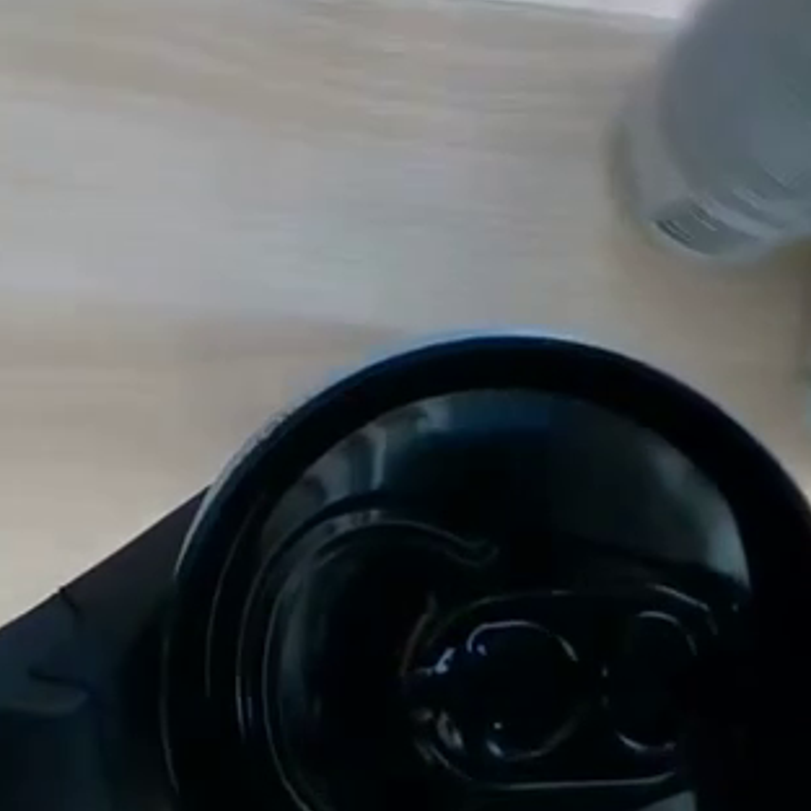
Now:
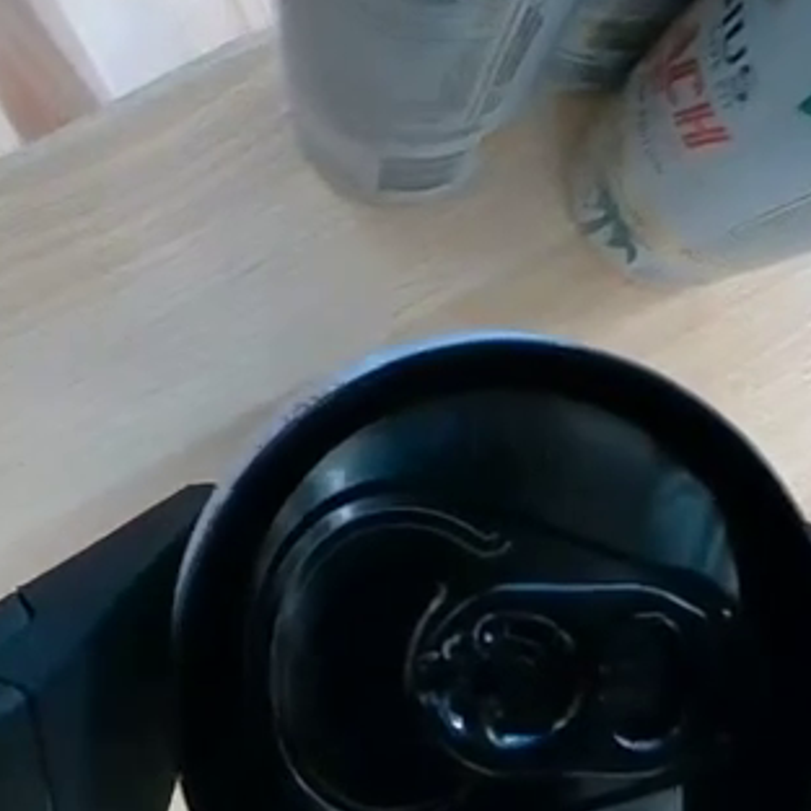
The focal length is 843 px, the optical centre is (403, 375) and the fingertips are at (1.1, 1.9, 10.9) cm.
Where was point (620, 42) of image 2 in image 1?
out of view
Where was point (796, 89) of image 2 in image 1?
out of view
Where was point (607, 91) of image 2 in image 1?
out of view
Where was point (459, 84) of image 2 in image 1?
out of view
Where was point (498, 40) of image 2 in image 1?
out of view
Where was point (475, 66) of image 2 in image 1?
out of view
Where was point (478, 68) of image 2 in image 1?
out of view
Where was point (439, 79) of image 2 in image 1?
[804, 164]
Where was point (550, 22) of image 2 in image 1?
out of view
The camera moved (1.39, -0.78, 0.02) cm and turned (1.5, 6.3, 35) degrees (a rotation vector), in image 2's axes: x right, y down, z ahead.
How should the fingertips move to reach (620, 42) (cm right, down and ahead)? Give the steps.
In image 1: out of view, so can't triangulate
Estimated depth ≈ 19.7 cm
Right of the camera = (x - centre x) * depth / focal length = (620 - 403) * 19.7 / 843 = 5.1 cm
Down from the camera = (y - centre y) * depth / focal length = (42 - 375) * 19.7 / 843 = -7.8 cm
Offset = (right, down, depth) - fingertips = (5.1, -7.8, 19.7) - (1.1, 1.9, 10.9) = (4.0, -9.7, 8.8) cm
Would closing now pinch that exact spot? no
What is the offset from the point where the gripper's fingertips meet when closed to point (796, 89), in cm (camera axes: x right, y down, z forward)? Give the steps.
In image 1: out of view, so can't triangulate
Estimated depth ≈ 12.0 cm
Right of the camera = (x - centre x) * depth / focal length = (796 - 403) * 12.0 / 843 = 5.6 cm
Down from the camera = (y - centre y) * depth / focal length = (89 - 375) * 12.0 / 843 = -4.1 cm
Offset = (right, down, depth) - fingertips = (5.6, -4.1, 12.0) - (1.1, 1.9, 10.9) = (4.5, -6.0, 1.1) cm
Would closing now pinch that exact spot? no
